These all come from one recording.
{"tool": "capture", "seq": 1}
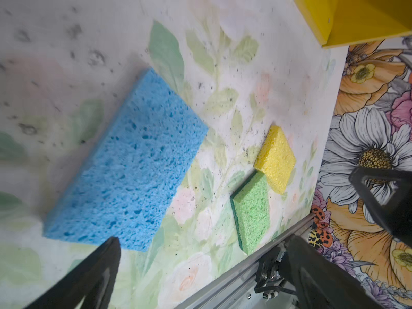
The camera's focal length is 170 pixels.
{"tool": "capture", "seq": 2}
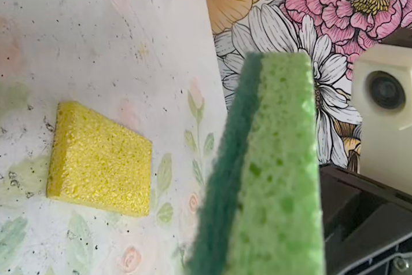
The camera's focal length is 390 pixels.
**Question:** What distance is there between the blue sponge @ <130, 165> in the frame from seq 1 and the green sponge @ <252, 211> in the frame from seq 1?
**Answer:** 20.1 centimeters.

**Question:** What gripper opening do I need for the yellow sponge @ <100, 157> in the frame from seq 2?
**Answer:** 7.7 centimeters.

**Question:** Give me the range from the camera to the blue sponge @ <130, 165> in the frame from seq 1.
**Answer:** 13.2 centimeters.

